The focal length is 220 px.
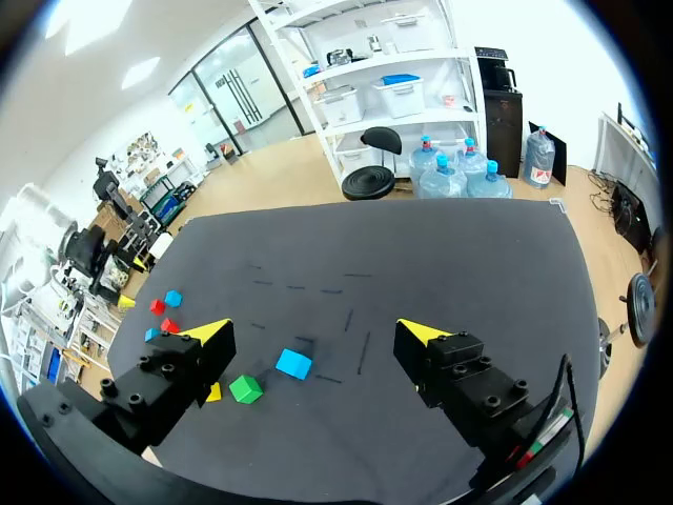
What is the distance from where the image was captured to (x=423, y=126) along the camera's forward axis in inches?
50.61

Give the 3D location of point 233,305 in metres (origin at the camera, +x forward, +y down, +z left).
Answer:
(0.397, 0.117, 0.171)

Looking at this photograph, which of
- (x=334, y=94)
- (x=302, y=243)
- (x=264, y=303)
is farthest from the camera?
(x=334, y=94)

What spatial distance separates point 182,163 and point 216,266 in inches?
182.60

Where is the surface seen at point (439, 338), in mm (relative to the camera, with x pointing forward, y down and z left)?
(75, 37, -47)

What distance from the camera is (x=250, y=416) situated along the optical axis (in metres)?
0.234

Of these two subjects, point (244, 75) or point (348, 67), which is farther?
point (244, 75)

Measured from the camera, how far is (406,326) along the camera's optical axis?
0.094 m

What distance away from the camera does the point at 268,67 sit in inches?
97.28

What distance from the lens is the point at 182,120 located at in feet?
11.742

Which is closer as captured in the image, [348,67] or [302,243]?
[302,243]

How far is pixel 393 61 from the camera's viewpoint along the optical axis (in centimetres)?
91.5

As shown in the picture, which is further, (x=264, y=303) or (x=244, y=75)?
(x=244, y=75)

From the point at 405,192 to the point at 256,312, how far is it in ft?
4.921

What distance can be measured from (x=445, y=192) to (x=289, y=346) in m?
0.969

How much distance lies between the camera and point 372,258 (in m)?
0.353

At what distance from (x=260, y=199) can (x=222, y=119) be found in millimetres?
2465

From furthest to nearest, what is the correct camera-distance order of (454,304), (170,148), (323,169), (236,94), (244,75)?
1. (170,148)
2. (236,94)
3. (244,75)
4. (323,169)
5. (454,304)

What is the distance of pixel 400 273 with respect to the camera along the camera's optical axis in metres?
0.314

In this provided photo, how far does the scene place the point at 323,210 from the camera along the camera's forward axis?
0.488m

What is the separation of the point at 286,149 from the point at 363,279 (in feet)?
10.940

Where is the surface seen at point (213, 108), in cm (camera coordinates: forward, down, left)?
(325.7, -257.7, 204.7)

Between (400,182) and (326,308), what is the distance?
1.559 m
